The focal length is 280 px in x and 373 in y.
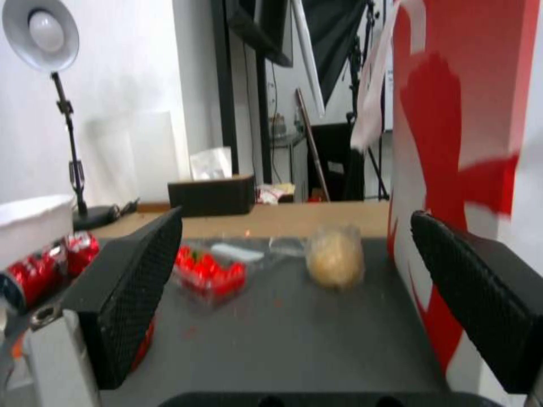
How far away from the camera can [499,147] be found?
164 millimetres

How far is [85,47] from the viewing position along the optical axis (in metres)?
0.862

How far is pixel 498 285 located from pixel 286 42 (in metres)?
1.367

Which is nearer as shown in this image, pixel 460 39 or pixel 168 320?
pixel 460 39

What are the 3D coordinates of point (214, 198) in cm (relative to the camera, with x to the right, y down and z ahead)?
(-15.8, -1.0, 74.7)

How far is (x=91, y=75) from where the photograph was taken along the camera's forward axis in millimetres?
877

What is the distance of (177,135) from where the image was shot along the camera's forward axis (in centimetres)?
83.0

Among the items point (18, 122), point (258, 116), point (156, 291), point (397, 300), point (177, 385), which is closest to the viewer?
point (156, 291)

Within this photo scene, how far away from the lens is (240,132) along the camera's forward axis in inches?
42.15

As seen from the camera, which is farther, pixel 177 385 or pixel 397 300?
pixel 397 300

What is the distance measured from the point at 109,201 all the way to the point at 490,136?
1063mm

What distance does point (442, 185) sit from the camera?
0.222m

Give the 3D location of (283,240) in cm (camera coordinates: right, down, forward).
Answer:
(2.2, 5.8, 56.7)

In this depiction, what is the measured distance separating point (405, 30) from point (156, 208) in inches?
30.77

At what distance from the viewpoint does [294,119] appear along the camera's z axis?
2645 millimetres

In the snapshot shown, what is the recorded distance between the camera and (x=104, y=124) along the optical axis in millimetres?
904

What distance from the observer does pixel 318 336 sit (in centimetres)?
31.3

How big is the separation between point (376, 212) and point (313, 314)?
1.278ft

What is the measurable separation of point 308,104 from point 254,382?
8.332ft

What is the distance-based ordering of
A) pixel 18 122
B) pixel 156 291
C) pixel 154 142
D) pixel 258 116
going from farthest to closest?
pixel 258 116 > pixel 18 122 > pixel 154 142 > pixel 156 291

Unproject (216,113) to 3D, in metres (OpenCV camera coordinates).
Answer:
(-0.210, -0.251, 1.021)

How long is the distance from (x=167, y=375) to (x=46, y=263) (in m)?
0.290
